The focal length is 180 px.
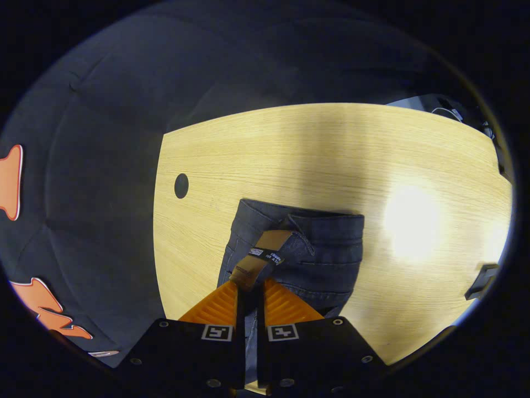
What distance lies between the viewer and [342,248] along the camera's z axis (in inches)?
6.59

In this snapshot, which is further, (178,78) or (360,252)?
(178,78)

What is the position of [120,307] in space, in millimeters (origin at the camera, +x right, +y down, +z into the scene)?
(-407, 359, 282)

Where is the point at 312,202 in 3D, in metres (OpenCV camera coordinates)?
(0.056, 0.005, 0.202)

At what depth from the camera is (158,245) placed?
39.0 centimetres

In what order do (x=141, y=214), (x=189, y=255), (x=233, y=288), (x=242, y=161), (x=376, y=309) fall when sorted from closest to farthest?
(x=233, y=288) < (x=376, y=309) < (x=242, y=161) < (x=189, y=255) < (x=141, y=214)

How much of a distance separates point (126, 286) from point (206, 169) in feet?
1.406

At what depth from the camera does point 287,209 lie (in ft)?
0.701

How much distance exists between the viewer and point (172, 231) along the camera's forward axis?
347mm

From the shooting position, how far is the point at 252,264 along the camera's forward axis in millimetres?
127

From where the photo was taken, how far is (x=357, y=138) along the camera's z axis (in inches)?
6.85

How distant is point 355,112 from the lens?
171 mm

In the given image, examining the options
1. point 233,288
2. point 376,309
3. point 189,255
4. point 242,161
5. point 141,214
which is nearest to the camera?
point 233,288

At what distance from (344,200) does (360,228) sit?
1.57 inches

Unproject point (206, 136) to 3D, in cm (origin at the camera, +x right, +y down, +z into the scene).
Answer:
(-10.6, -13.6, 30.0)

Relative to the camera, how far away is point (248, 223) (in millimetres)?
238

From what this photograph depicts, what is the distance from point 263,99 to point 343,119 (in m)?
0.451

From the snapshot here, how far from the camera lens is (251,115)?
25.0 centimetres

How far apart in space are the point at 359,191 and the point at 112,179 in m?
0.439

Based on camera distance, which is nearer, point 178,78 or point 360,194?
point 360,194

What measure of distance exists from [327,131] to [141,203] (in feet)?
1.394

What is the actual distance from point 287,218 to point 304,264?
0.209ft

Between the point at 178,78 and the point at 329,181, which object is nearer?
the point at 329,181
